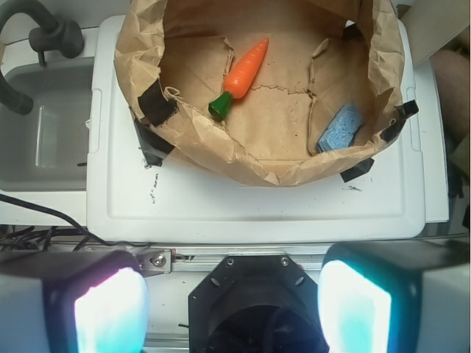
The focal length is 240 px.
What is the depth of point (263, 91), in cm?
29.5
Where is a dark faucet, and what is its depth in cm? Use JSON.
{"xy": [54, 34], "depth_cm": 28.4}
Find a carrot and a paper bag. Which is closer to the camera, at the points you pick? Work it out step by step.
Carrot: at (238, 82), depth ≈ 26.9 cm
Paper bag: at (179, 48), depth ≈ 29.7 cm
Comparison: 26.9 < 29.7
Answer: carrot
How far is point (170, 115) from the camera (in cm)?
17.5
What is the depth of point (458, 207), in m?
0.284
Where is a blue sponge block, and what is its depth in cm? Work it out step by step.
Location: (337, 137)
Edges: (330, 123), (352, 138)
Apparent size = √((352 - 330)² + (138 - 123)²) = 27 px
Actual size ≈ 2.9 cm
Depth = focal length × actual size / apparent size = 240 × 2.9 / 27 = 25.8 cm
